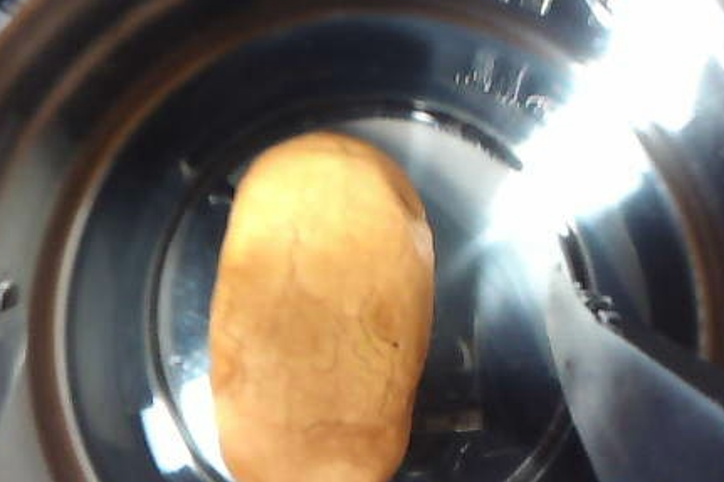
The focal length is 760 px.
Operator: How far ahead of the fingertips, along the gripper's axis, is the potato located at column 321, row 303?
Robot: approx. 2.6 centimeters
